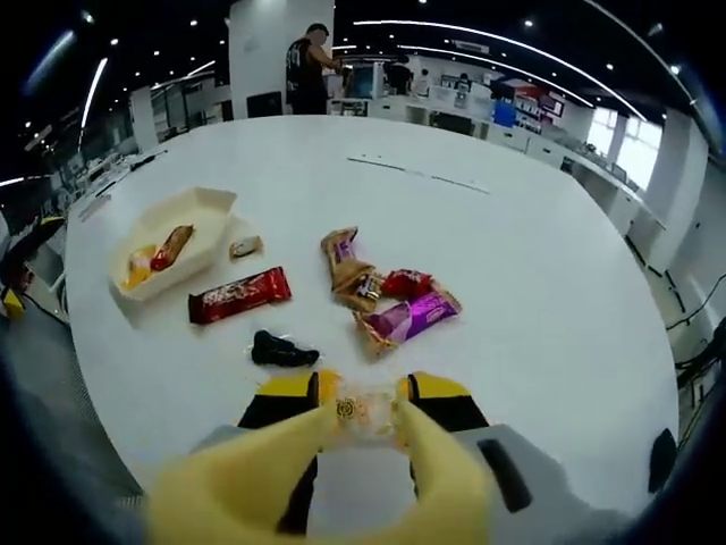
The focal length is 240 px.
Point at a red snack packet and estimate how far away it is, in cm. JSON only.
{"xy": [404, 284], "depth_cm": 19.7}
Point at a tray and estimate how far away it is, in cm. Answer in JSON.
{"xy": [205, 209], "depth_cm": 29.7}
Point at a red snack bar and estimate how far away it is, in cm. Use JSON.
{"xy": [245, 294], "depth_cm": 18.8}
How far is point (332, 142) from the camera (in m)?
0.555
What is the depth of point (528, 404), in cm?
13.2
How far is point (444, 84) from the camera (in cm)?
399.7
